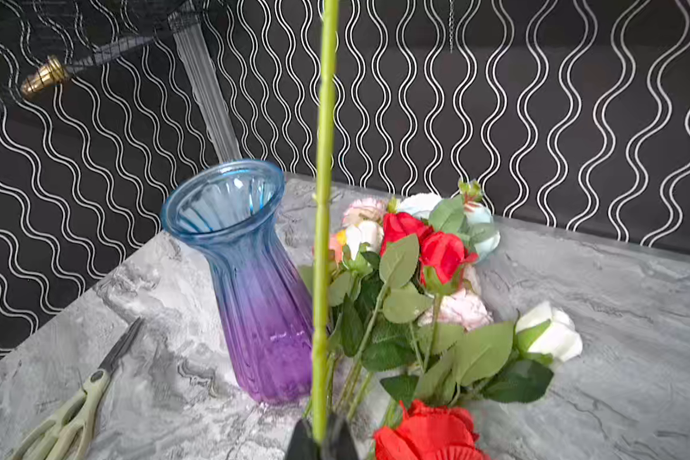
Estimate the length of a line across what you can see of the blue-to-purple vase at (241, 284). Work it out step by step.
True size ≈ 22.4 cm
Opposite edges: (217, 166), (267, 403)
Size in the image = √((267 - 217)² + (403 - 166)²) = 242 px
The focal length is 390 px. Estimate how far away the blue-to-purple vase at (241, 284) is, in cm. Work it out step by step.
Distance from the camera = focal length × true size / size in the image = 390 × 22.4 / 242 = 36.1 cm
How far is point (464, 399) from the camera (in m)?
0.361
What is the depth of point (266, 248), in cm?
32.0
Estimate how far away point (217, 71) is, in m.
0.780
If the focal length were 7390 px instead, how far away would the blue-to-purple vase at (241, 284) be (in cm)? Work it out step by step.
Distance from the camera = focal length × true size / size in the image = 7390 × 22.4 / 242 = 684.0 cm
